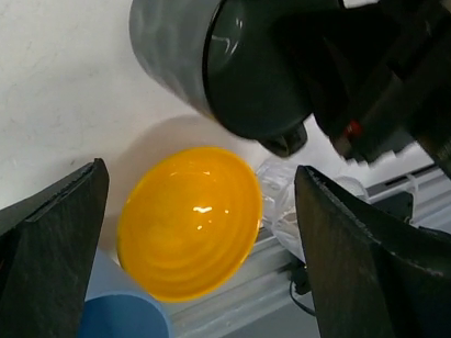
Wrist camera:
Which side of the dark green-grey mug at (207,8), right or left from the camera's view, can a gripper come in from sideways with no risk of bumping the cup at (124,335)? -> right
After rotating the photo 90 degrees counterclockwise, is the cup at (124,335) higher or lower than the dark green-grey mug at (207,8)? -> lower
